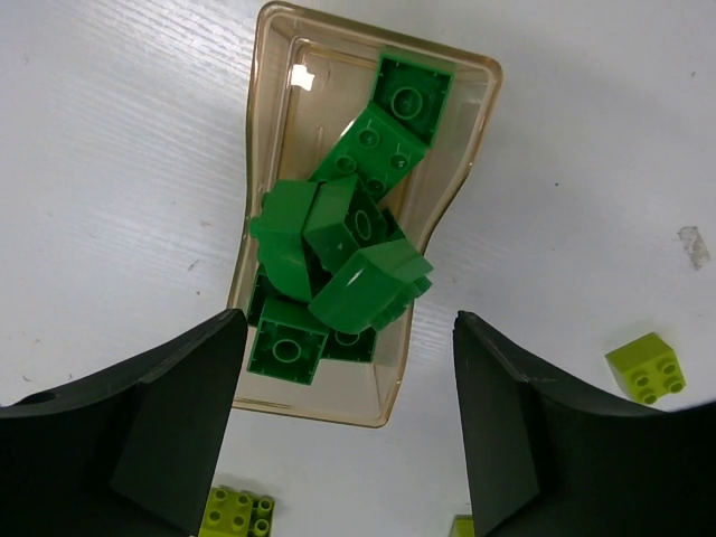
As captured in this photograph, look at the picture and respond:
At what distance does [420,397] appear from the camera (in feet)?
0.921

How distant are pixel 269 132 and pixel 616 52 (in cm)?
16.4

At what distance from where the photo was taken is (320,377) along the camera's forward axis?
0.890 ft

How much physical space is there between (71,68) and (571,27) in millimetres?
224

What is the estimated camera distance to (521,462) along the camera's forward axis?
7.8 centimetres

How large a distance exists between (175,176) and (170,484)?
16.0 centimetres

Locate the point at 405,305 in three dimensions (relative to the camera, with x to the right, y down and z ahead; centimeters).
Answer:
(2.0, 1.4, 18.2)

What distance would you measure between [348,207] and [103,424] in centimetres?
12.2

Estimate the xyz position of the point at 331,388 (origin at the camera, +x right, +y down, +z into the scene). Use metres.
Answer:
(-0.016, 0.073, 0.275)

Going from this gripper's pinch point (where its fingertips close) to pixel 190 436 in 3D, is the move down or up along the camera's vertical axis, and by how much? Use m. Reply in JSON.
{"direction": "down", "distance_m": 0.023}

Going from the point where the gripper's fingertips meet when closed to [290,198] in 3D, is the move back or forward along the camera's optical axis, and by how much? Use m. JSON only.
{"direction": "forward", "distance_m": 0.037}

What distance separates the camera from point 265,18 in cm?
13.5

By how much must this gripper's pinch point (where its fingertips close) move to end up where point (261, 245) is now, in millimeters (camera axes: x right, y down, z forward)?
(-34, -28, 35)

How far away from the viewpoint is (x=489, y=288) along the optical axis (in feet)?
0.817

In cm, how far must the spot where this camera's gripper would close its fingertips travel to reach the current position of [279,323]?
5.5

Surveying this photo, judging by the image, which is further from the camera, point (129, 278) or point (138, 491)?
point (129, 278)

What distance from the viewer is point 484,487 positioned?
10.3 centimetres

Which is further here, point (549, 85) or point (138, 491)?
point (549, 85)

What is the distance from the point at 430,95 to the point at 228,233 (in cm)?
12.0

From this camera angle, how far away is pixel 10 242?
226 millimetres

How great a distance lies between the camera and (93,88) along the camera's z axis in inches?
7.76

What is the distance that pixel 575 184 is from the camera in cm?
22.6

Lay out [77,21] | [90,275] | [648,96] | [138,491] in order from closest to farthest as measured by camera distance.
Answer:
[138,491] < [77,21] < [648,96] < [90,275]

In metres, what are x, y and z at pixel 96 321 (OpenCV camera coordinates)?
(-0.149, 0.028, 0.248)

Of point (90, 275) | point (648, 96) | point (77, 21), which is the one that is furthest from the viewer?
point (90, 275)

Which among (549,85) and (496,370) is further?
(549,85)

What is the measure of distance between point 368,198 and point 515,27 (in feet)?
0.335
